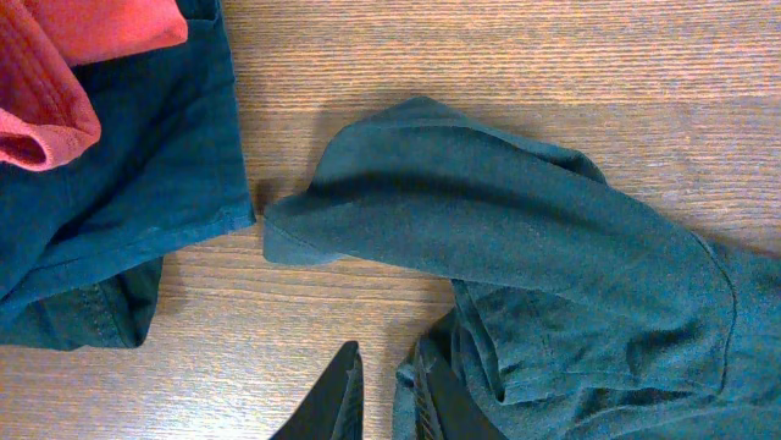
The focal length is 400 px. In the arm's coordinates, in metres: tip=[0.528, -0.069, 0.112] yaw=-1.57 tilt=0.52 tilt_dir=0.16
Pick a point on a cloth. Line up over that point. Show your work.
Cloth: at (614, 331)
Where the gripper would land: (410, 296)
Error right in the picture ≈ 0.099 m
Error up in the picture ≈ -0.013 m
Picture right, in the arm's axes = (cos(yaw), sin(yaw)) = (cos(-1.57), sin(-1.57)) = (0.001, -1.000)
Picture up, in the arm's axes = (-sin(yaw), cos(yaw)) = (1.000, 0.001)
Move = error right × picture right + error up × picture up = 0.099 × (0.001, -1.000) + (-0.013) × (1.000, 0.001) = (-0.013, -0.099) m
New position = tip + move = (0.528, -0.069) + (-0.013, -0.099) = (0.515, -0.168) m
Distance to move = √((-0.013)² + (-0.099)²) = 0.100 m
Lined up before the move (within 0.02 m)? 0.100 ≥ 0.02, so no
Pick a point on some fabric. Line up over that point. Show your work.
Fabric: at (99, 315)
Where the gripper would land: (410, 296)
Error right in the picture ≈ -0.154 m
Error up in the picture ≈ -0.009 m
Picture right, in the arm's axes = (cos(yaw), sin(yaw)) = (cos(-1.57), sin(-1.57)) = (0.001, -1.000)
Picture up, in the arm's axes = (-sin(yaw), cos(yaw)) = (1.000, 0.001)
Move = error right × picture right + error up × picture up = -0.154 × (0.001, -1.000) + (-0.009) × (1.000, 0.001) = (-0.009, 0.154) m
New position = tip + move = (0.528, -0.069) + (-0.009, 0.154) = (0.519, 0.085) m
Distance to move = √((-0.009)² + 0.154²) = 0.154 m
Lined up before the move (within 0.02 m)? 0.154 ≥ 0.02, so no
